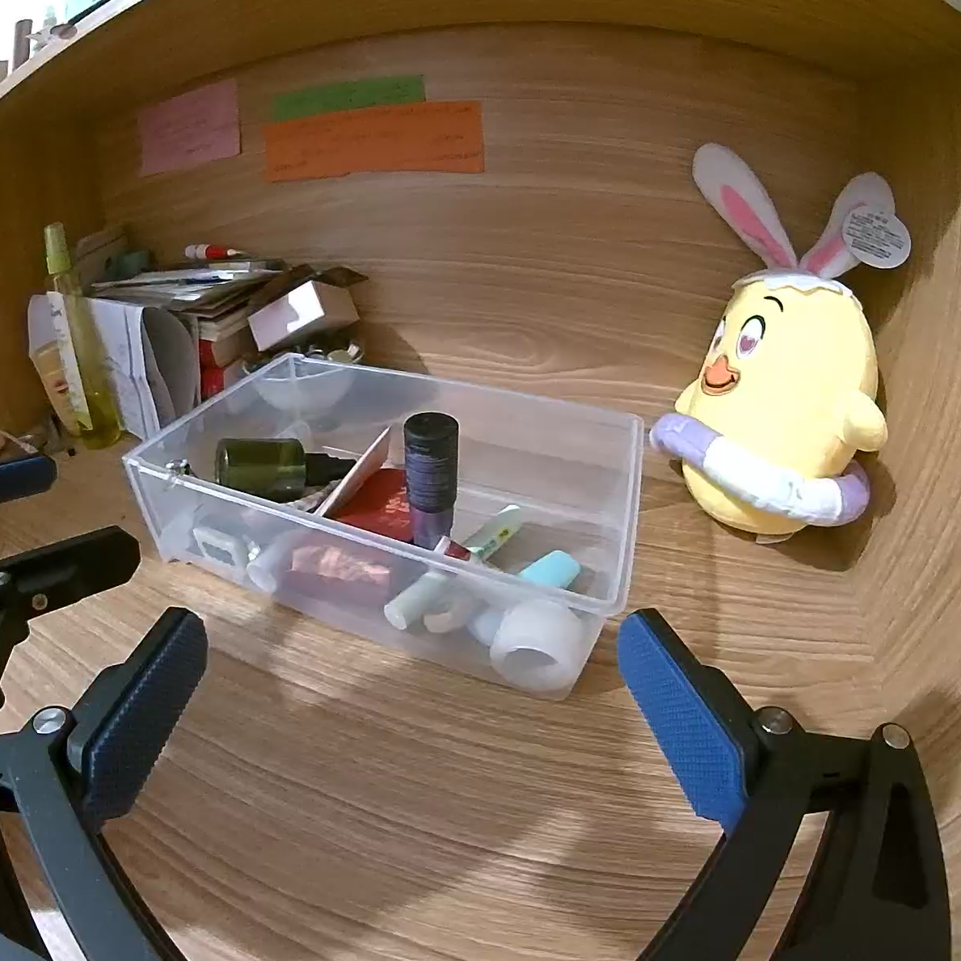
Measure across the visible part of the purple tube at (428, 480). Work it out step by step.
Real size ≈ 2.4 cm
Endpoints: (406, 480), (457, 480)
Size in pixels = 457 − 406 = 51 px
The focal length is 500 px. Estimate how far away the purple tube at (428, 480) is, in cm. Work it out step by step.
Depth = focal length × real size / size in pixels = 500 × 2.4 / 51 = 23.5 cm
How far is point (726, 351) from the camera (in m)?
0.26
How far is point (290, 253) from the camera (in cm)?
44.3
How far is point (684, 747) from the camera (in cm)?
7.2
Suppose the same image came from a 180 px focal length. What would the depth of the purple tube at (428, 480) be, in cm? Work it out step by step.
Depth = focal length × real size / size in pixels = 180 × 2.4 / 51 = 8.5 cm
